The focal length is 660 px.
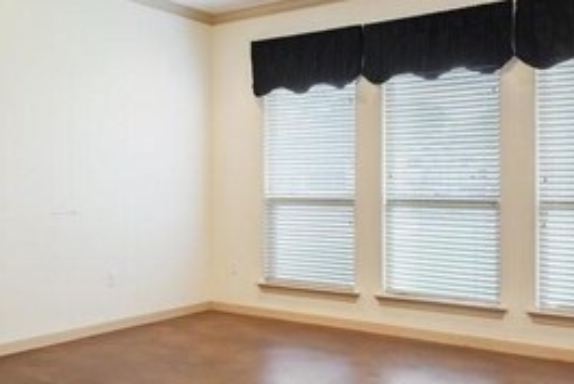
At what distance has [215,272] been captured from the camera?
20.6 ft

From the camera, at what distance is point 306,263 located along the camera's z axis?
5.82 m

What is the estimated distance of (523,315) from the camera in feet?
16.1

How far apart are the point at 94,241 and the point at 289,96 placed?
83.7 inches

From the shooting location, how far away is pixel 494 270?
5007 mm

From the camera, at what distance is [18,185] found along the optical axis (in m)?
4.50

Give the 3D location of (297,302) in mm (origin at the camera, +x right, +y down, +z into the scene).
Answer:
(65, 958, 5842)

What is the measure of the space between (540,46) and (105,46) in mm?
3203

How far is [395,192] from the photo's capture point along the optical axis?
5.41 metres

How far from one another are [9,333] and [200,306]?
2065 millimetres

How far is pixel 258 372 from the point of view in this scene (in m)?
4.22

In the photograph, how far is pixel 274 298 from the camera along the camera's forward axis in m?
5.96

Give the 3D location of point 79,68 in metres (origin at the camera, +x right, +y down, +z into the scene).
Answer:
(-1.62, -0.96, 4.97)

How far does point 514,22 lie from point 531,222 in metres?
1.40

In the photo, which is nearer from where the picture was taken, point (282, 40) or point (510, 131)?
point (510, 131)

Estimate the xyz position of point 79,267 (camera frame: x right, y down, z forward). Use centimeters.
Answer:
(-162, 58, 497)

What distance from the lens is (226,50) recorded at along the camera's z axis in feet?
20.4

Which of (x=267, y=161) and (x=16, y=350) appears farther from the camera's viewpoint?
(x=267, y=161)

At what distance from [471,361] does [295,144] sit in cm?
228

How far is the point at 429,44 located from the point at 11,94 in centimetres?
308

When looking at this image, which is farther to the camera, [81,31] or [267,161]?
[267,161]
